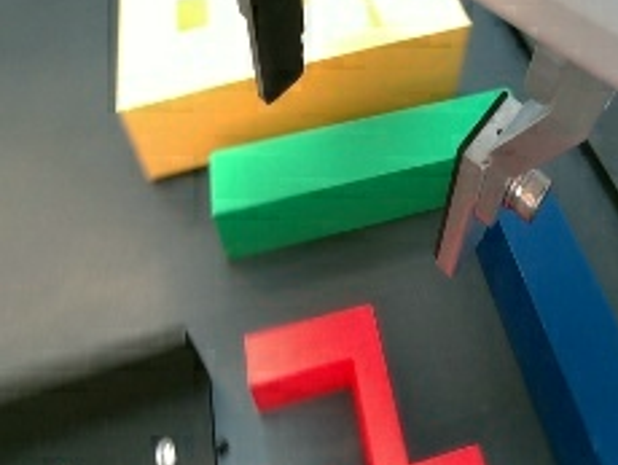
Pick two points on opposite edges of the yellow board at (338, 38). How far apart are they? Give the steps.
Physical span ≈ 23.4 cm
Opposite edges: (119, 38), (466, 38)
Apparent span = 466 - 119 = 347 px
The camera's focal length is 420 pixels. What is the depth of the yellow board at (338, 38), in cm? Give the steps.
Distance = focal length × physical span / apparent span = 420 × 23.4 / 347 = 28.3 cm
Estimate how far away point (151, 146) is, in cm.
27.2
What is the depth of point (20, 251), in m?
0.270
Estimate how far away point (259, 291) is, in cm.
25.7
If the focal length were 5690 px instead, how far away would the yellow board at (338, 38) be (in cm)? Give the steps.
Distance = focal length × physical span / apparent span = 5690 × 23.4 / 347 = 383.7 cm
